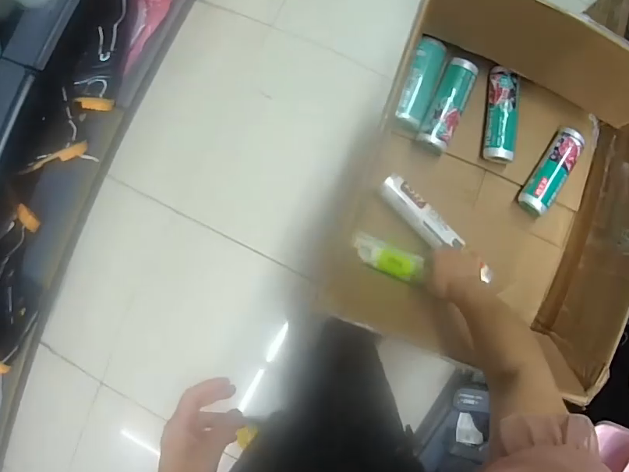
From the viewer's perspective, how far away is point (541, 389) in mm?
342

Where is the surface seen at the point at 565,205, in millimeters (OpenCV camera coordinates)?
(472, -61, 811)

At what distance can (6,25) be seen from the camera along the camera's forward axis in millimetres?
793

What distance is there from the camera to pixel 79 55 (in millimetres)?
1036

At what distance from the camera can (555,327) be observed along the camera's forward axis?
735 millimetres

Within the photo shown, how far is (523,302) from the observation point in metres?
0.84

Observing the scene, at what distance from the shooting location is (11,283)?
1.14 meters

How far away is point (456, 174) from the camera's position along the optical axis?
0.83m

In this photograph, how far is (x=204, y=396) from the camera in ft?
1.44

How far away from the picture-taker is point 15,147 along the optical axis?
3.291ft
